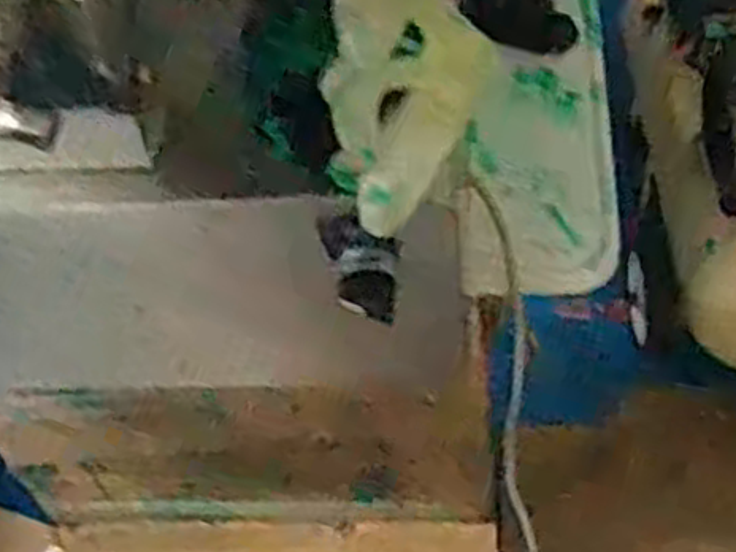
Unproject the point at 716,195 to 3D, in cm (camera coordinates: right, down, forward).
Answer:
(37.4, -8.6, 115.0)

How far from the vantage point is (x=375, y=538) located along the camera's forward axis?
1.09 meters

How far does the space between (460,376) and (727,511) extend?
451mm

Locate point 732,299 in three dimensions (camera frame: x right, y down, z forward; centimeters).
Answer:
(39.8, 2.5, 117.1)

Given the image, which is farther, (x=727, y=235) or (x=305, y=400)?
(x=727, y=235)

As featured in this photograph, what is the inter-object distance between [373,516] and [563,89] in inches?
21.48

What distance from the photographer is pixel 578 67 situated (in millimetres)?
691

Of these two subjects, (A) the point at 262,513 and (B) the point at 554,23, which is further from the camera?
(A) the point at 262,513

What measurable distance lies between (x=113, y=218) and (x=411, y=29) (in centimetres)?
15.4

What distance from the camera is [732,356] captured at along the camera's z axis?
1.20 meters

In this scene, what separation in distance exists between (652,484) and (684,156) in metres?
0.39

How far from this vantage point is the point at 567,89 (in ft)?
2.25

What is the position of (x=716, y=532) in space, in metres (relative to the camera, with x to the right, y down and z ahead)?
(0.407, 0.300, 1.261)

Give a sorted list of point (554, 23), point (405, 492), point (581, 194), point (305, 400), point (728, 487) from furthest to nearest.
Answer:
1. point (728, 487)
2. point (405, 492)
3. point (305, 400)
4. point (554, 23)
5. point (581, 194)

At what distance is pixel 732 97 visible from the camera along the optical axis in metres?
1.05

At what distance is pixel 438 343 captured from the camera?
1020 mm

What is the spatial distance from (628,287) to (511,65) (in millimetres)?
723

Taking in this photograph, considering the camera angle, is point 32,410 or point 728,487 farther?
point 728,487

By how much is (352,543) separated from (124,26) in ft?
2.38

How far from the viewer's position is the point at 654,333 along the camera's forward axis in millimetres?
1334

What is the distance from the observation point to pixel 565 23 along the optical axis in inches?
27.67

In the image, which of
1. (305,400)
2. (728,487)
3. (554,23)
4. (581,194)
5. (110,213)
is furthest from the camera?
(728,487)

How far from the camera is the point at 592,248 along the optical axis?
2.001 ft
